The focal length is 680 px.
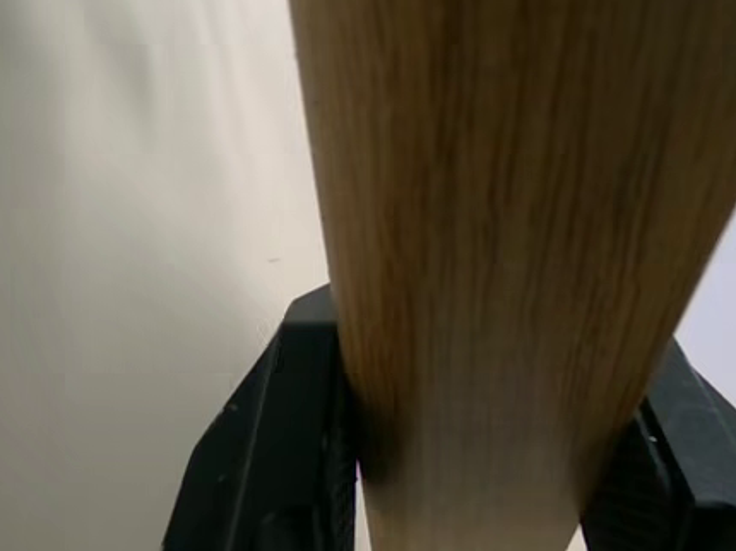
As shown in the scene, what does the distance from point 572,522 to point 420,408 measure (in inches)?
1.12

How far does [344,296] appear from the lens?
5.9cm

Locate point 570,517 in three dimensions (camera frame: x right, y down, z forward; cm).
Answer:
(2.3, 2.7, 7.6)

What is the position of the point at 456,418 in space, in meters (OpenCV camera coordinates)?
(0.008, 0.013, 0.063)

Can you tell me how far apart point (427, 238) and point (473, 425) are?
22mm

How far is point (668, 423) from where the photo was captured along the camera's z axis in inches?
2.44

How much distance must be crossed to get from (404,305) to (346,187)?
0.036ft

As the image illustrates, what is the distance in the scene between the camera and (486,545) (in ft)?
0.276

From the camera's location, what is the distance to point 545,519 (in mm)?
77

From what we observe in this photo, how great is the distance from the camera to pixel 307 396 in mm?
65

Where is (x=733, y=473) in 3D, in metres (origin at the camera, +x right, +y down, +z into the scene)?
(0.032, 0.017, 0.059)

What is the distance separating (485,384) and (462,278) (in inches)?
0.47

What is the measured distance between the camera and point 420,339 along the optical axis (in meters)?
0.057

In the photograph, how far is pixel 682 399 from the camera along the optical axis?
6.5 cm

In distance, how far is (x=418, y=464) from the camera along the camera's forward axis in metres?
0.070

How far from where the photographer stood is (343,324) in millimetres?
62
